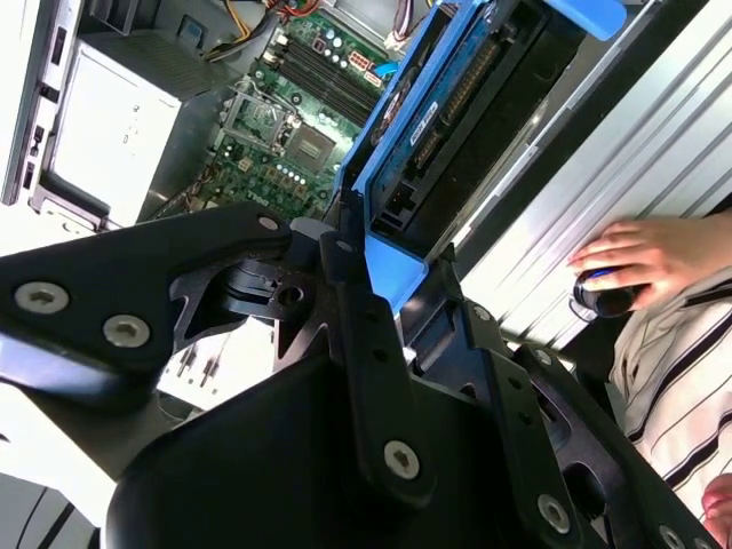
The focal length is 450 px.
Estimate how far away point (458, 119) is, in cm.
13.0
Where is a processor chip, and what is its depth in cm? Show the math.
Pixel: (311, 149)
Endpoints: (292, 138), (327, 158)
Size in the image = √((327 − 292)² + (158 − 138)²) = 40 px
Actual size ≈ 4.2 cm
Distance from the camera = focal length × actual size ÷ size in the image = 450 × 4.2 ÷ 40 = 47.2 cm
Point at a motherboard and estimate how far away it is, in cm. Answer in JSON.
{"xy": [301, 108], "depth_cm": 46.6}
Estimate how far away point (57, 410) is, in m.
0.06
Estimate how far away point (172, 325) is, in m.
0.07
